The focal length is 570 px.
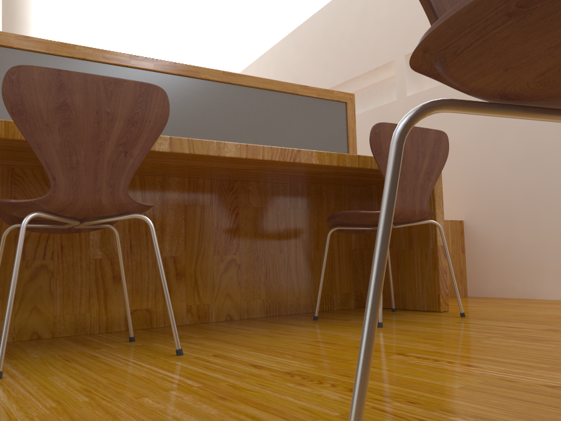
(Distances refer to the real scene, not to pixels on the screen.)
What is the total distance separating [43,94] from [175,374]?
27.4 inches

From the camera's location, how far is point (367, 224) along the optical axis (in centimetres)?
214

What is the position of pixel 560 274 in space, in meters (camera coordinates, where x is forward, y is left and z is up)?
(2.65, -1.31, -0.30)

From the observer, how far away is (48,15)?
4.79 metres

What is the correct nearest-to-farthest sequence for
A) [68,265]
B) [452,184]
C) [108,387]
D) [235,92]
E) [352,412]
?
[352,412]
[108,387]
[68,265]
[235,92]
[452,184]

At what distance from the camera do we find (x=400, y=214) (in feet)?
6.61

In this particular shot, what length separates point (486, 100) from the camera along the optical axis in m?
0.51

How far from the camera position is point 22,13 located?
468 centimetres

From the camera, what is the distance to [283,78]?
15.4ft

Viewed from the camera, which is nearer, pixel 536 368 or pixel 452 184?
pixel 536 368

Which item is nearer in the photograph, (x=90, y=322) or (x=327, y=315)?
(x=90, y=322)

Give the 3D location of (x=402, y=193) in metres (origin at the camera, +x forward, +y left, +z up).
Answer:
(2.00, -0.43, 0.06)

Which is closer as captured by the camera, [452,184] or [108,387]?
[108,387]

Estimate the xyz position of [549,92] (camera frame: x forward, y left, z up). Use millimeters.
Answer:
(463, -219, 96)

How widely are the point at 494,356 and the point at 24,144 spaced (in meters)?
1.29

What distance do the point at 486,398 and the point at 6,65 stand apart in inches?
71.4

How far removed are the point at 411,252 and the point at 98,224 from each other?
4.35ft

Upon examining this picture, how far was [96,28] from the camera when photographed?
7117mm

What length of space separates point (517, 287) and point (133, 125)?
7.12 ft

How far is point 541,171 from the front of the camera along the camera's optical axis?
274cm

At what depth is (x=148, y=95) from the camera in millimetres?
1461

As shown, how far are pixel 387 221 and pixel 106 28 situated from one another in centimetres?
730

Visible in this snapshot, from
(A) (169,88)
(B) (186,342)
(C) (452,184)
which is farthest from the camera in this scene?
(C) (452,184)
